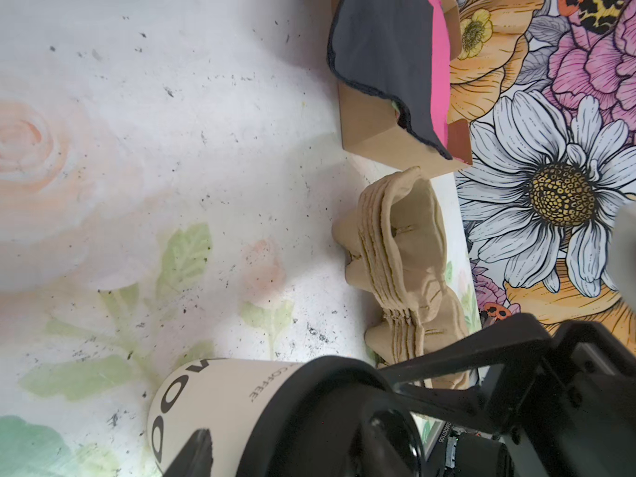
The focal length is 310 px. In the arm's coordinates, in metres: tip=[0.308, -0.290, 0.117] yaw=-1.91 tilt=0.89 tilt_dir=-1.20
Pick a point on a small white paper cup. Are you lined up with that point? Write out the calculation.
Small white paper cup: pixel (217, 402)
Going straight down, the gripper lands at: (289, 448)
Gap right in the image ≈ 0.000 m
Gap up in the image ≈ 0.003 m
Image right, in the arm's axes = (cos(yaw), sin(yaw)) = (cos(-1.91), sin(-1.91)) = (-0.333, -0.943)
Image up, in the arm's axes = (-sin(yaw), cos(yaw)) = (0.943, -0.333)
Move = gap right × image right + gap up × image up = 0.000 × (-0.333, -0.943) + 0.003 × (0.943, -0.333) = (0.003, -0.001) m
New position = tip + move = (0.308, -0.290) + (0.003, -0.001) = (0.311, -0.291) m
Distance to move = √(0.003² + (-0.001)²) = 0.003 m
Lined up (within 0.02 m)? 0.003 < 0.02, so yes
